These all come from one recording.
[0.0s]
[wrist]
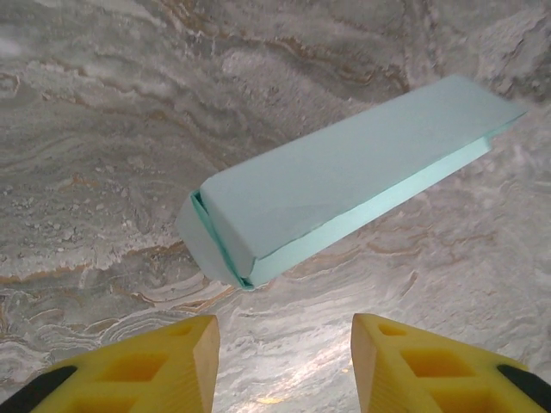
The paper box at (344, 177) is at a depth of 12.3 cm.
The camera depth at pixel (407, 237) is 27.6 cm.
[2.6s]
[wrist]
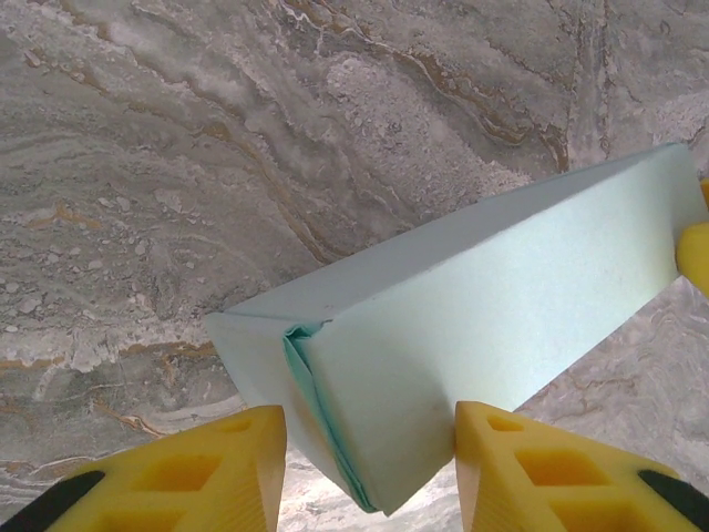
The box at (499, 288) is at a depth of 10.2 cm.
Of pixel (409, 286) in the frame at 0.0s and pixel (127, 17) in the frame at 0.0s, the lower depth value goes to pixel (127, 17) in the frame at 0.0s.
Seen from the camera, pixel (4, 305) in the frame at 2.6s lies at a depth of 14.0 cm.
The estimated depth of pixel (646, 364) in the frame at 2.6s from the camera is 30.2 cm.
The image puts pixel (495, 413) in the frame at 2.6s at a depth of 8.3 cm.
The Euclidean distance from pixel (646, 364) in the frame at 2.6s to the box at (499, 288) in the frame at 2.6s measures 26.9 cm.
